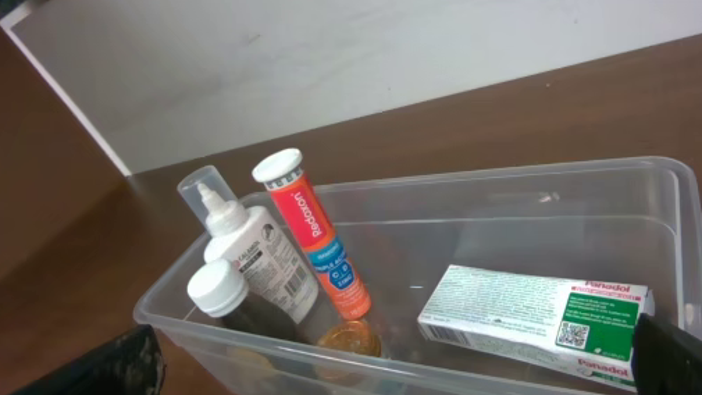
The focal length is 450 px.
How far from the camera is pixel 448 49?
1.974 feet

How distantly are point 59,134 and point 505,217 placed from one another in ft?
3.358

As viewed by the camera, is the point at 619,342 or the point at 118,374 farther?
the point at 619,342

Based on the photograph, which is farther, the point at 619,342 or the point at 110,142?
the point at 110,142

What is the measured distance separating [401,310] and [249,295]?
0.118m

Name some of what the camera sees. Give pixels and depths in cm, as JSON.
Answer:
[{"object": "box", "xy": [535, 317], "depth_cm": 24.3}, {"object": "tub", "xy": [690, 213], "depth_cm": 17.3}]

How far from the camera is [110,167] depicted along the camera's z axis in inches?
42.11

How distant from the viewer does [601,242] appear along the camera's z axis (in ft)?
0.808

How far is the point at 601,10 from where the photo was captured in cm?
50.1

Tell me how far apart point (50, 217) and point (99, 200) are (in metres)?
0.091

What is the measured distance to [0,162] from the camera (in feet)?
2.951

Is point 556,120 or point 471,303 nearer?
point 471,303

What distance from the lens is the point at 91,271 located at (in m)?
0.681

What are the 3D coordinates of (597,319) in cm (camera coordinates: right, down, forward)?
(12.7, 6.3, 22.5)

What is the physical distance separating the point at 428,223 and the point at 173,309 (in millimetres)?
186

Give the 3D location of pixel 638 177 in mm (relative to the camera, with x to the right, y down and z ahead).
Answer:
(139, -10, 209)

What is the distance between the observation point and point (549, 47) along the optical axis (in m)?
0.548

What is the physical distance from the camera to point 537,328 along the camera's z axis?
0.238m
